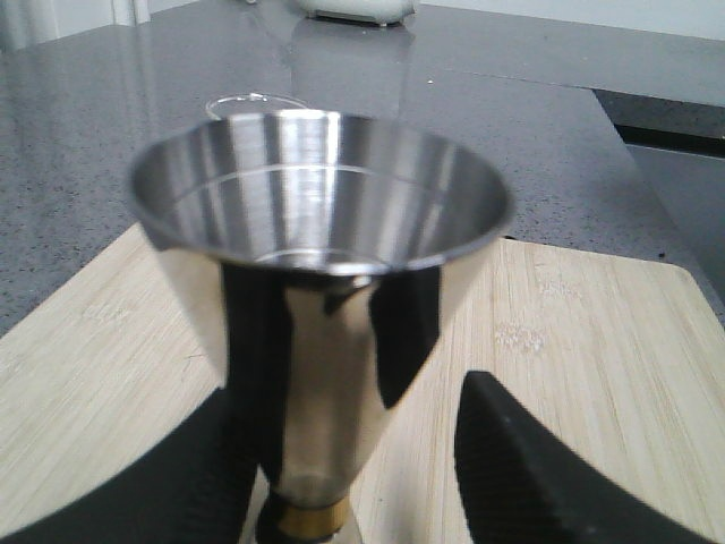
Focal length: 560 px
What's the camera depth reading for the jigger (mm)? 98
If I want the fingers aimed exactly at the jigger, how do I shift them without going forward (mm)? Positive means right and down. -7, -39
